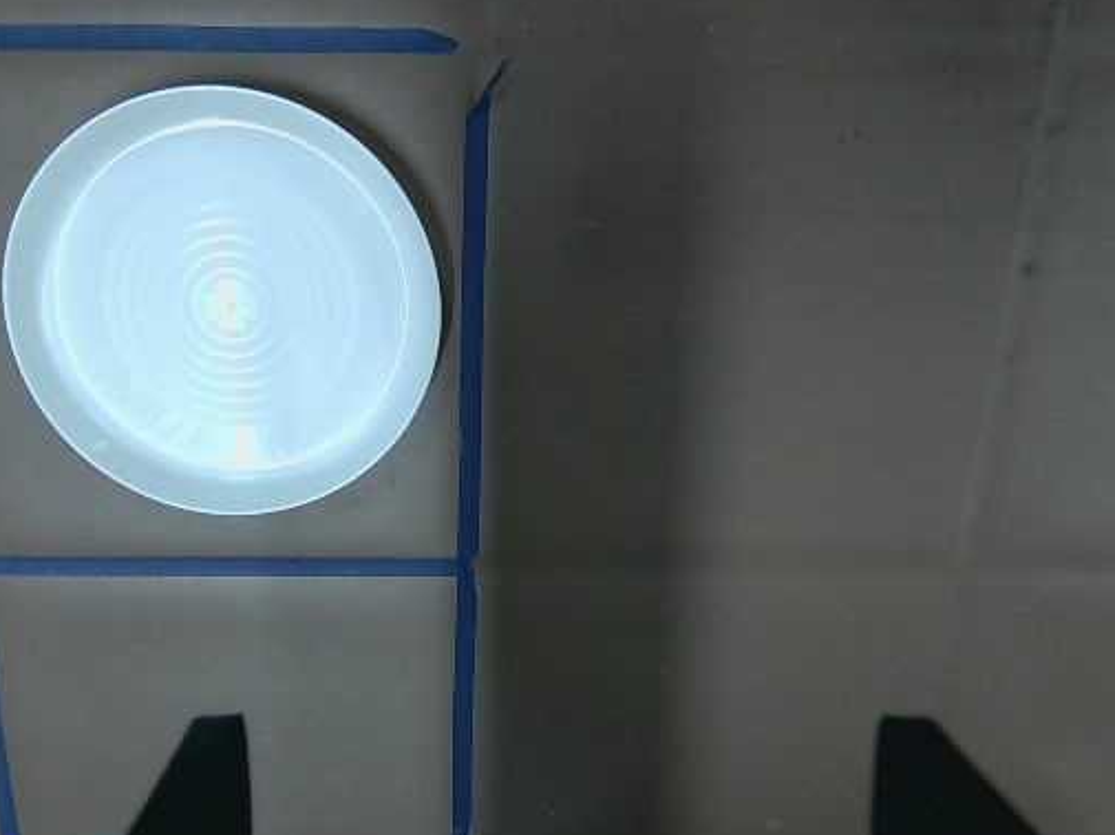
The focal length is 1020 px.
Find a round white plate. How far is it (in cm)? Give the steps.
Location: (219, 281)
Opposite edges: (5, 300), (438, 300)
Span in pixels = 438 - 5 = 433 px
Actual span ~ 18.2 cm
Depth = focal length * actual span / span in pixels = 1020 * 18.2 / 433 = 42.9 cm
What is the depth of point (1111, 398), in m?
0.455
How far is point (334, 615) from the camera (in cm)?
48.9
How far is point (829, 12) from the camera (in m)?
0.407
